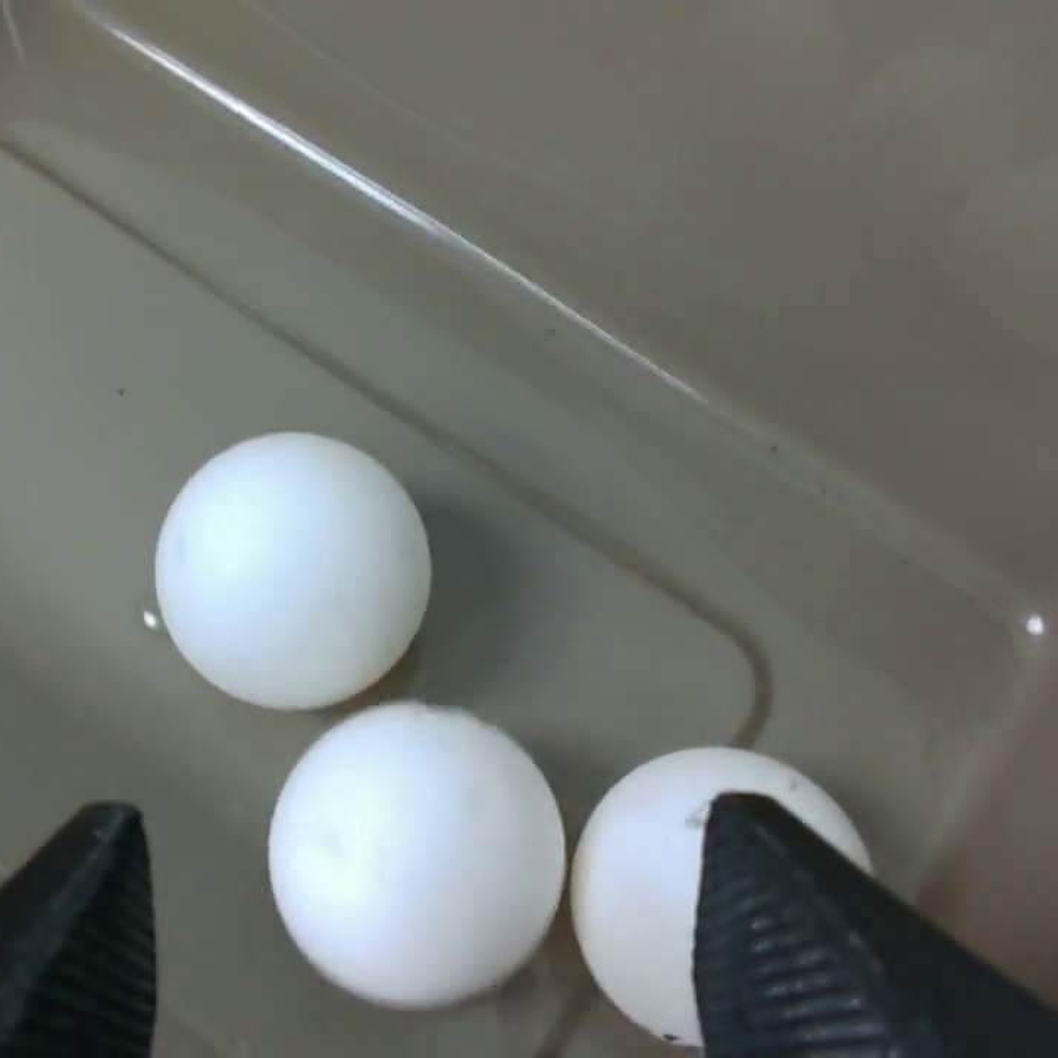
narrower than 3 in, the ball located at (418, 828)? Yes
